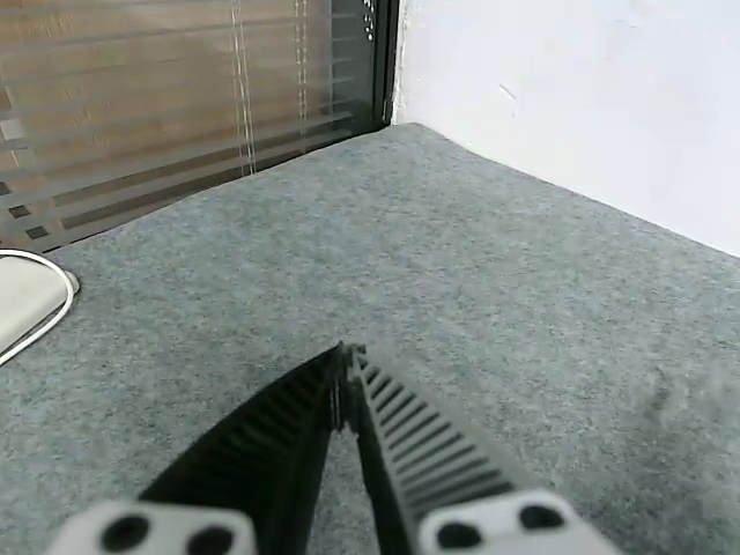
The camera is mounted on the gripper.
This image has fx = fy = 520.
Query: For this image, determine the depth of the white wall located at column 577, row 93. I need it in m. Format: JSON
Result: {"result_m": 0.467}
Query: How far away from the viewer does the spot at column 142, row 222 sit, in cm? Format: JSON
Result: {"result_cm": 43.5}
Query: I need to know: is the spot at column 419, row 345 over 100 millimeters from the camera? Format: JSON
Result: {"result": true}
